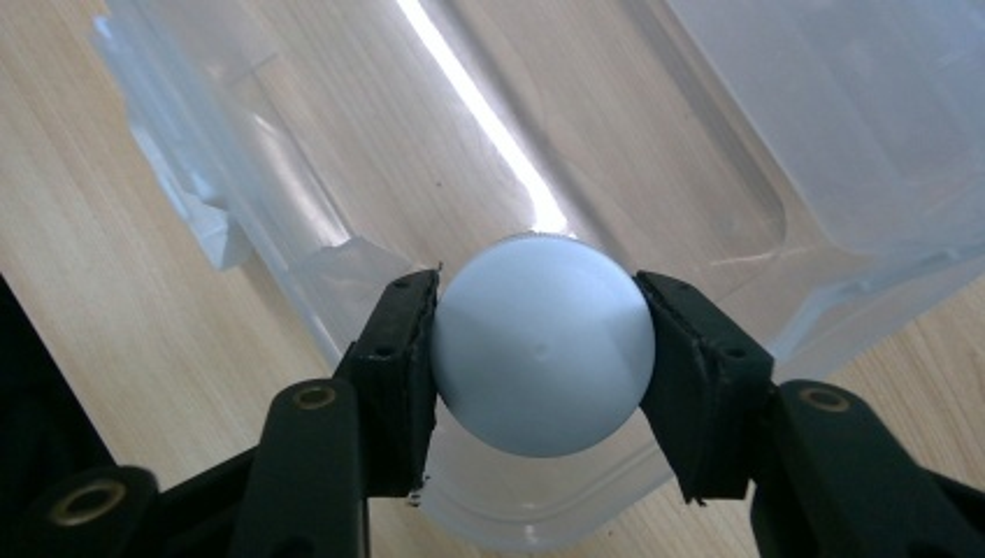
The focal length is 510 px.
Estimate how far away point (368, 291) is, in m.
0.24
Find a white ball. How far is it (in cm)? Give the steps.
Pixel: (540, 342)
Edge pixels: (543, 233), (543, 456)
Apparent size = 456 − 233 = 223 px
True size ≈ 3.9 cm
Distance from the camera = focal length × true size ÷ apparent size = 510 × 3.9 ÷ 223 = 8.9 cm
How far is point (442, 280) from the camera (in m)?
0.23
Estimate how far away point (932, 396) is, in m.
0.23
